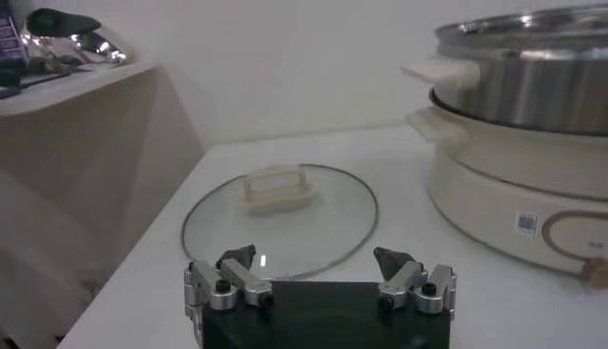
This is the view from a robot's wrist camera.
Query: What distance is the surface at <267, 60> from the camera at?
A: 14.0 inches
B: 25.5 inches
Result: B: 25.5 inches
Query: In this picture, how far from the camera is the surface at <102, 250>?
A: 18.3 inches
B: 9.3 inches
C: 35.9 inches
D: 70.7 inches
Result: C: 35.9 inches
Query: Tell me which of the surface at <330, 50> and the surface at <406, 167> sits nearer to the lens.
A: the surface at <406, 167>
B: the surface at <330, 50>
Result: A: the surface at <406, 167>
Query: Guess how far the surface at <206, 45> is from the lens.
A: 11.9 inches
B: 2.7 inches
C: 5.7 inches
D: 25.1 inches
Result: D: 25.1 inches
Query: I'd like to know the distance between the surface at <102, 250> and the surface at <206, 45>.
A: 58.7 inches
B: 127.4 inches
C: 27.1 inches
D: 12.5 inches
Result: C: 27.1 inches
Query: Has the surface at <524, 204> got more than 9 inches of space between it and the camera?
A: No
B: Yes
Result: B: Yes
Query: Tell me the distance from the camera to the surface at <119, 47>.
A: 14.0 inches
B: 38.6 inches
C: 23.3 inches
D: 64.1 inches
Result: C: 23.3 inches
